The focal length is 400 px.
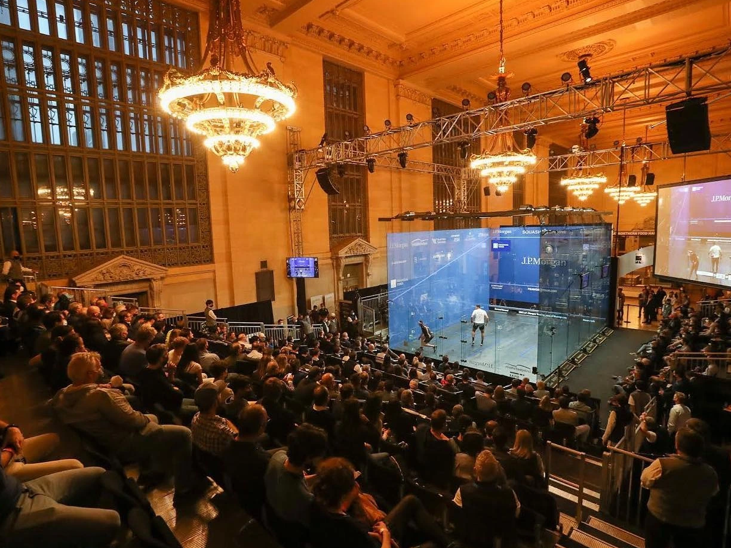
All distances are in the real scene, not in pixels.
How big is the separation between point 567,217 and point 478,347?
677 inches

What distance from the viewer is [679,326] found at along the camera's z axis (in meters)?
11.4

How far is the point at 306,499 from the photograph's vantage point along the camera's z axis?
6.98ft

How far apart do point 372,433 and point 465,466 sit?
0.76 meters

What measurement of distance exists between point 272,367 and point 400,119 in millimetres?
14381

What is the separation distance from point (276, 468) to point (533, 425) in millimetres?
4072

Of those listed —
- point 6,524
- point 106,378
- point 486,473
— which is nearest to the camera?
point 6,524

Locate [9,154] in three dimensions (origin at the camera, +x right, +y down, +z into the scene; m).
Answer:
(-7.44, -2.50, 8.07)

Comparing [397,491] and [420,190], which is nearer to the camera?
[397,491]

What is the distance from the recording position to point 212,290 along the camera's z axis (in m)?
11.5

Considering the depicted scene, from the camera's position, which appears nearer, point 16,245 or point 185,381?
point 185,381

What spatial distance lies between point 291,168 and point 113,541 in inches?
480

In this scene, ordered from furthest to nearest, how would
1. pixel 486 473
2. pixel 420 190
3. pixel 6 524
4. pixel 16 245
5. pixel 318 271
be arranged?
pixel 420 190
pixel 318 271
pixel 16 245
pixel 486 473
pixel 6 524

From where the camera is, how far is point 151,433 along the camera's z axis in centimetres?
272

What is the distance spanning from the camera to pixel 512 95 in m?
19.8

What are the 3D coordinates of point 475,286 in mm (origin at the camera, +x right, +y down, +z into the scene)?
(3268, 382, 12243)

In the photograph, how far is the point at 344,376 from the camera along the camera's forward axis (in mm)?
6759

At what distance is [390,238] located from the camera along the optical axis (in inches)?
418

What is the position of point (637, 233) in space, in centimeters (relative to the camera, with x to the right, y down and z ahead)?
(1575, -239, 2405)

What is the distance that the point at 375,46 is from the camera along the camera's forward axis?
1489 centimetres

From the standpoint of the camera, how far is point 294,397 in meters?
4.30

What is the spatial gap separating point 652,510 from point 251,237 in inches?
442

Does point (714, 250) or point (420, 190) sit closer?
point (714, 250)
